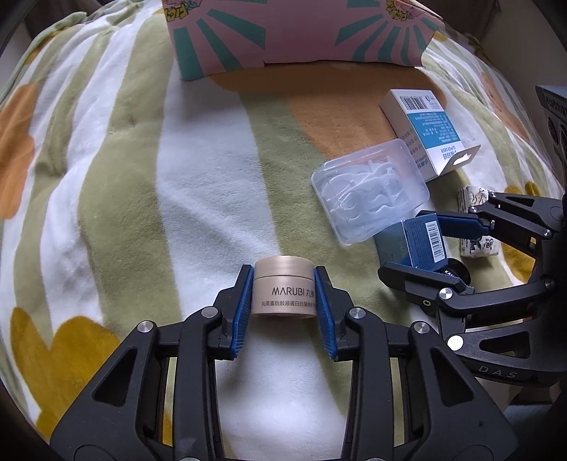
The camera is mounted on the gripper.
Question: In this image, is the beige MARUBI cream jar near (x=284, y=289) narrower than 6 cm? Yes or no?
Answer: Yes.

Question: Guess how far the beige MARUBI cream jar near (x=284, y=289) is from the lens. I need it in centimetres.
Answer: 9.9 cm.

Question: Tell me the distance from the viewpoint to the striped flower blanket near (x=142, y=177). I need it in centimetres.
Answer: 14.5 cm.

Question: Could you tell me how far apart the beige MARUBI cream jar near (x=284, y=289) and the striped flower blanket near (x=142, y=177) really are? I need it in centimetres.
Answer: 13.8 cm.

